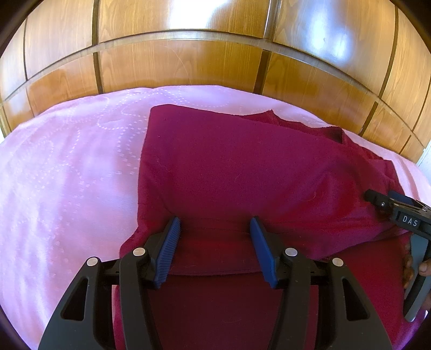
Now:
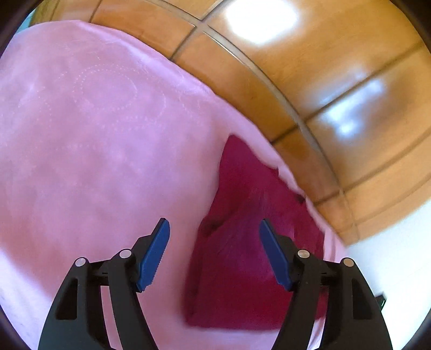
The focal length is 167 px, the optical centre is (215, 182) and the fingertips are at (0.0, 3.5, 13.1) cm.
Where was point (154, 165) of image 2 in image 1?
[59, 212]
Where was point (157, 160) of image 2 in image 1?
[62, 204]
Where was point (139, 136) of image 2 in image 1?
[49, 188]
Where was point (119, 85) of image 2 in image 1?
[40, 153]
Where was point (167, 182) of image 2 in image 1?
[73, 223]
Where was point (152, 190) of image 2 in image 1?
[58, 241]
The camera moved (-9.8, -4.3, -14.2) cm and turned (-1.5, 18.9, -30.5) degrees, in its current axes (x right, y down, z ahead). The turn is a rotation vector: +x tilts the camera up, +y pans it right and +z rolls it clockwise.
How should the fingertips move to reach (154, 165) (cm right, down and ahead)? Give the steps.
Match in image 1: (59, 212)
Lens distortion: too large to triangulate
Depth by eye ~ 19.4 cm
Right of the camera ~ -7.5 cm
Down from the camera ~ -2.0 cm
Offset = (right, down, depth) - fingertips = (-7.5, -2.0, 19.4) - (0.0, 3.5, 13.1) = (-7.5, -5.5, 6.3) cm
Would the fingertips close on that exact spot? no
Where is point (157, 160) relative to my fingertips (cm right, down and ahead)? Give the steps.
Match in image 1: (62, 204)
Lens distortion: too large to triangulate
Depth by eye ~ 20.0 cm
Right of the camera ~ -7.3 cm
Down from the camera ~ -2.7 cm
Offset = (right, down, depth) - fingertips = (-7.3, -2.7, 20.0) - (0.0, 3.5, 13.1) = (-7.3, -6.2, 6.9) cm
Would the fingertips close on that exact spot? no
